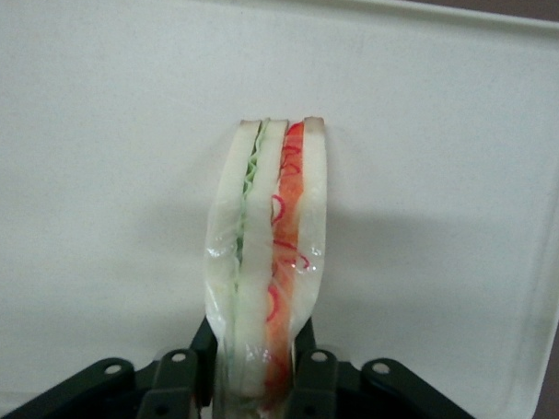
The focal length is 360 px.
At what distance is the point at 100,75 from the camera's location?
0.193 meters

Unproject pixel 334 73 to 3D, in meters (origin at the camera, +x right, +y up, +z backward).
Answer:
(0.031, 0.075, -0.197)

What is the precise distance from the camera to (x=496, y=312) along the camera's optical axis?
22.5 centimetres

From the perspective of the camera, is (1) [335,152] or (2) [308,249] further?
(1) [335,152]

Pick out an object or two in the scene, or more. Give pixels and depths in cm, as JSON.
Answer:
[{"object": "sandwich", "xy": [266, 274], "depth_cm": 13.4}, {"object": "tray", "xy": [100, 173], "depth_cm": 20.2}]

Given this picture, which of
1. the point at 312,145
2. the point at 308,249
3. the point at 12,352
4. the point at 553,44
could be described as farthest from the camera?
the point at 12,352

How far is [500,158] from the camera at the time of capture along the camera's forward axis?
20.8cm

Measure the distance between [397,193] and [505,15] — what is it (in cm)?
11.3

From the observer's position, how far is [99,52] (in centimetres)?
19.1

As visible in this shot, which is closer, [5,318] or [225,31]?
[225,31]

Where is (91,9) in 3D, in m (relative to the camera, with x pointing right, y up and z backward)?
(-0.097, 0.104, -0.187)

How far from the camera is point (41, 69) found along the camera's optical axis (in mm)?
191

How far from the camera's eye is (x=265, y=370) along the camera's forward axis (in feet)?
0.405

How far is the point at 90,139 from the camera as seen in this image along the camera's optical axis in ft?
0.652

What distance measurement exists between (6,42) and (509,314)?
0.330 meters

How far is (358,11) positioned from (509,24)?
0.084m

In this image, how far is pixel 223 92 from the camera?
197 mm

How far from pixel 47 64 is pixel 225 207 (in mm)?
134
